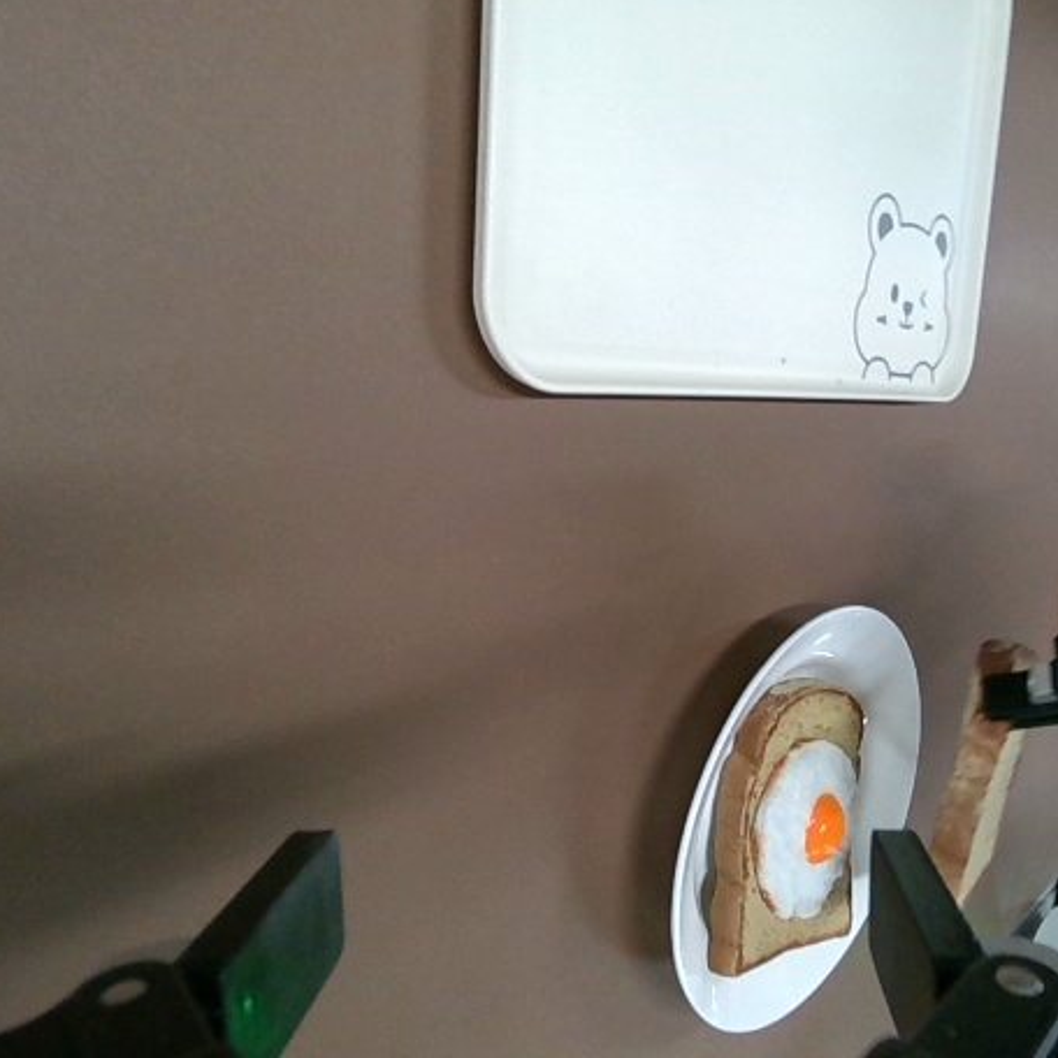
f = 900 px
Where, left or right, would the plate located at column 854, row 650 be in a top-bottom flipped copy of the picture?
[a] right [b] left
a
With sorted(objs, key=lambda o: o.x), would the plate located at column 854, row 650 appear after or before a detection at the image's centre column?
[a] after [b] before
a
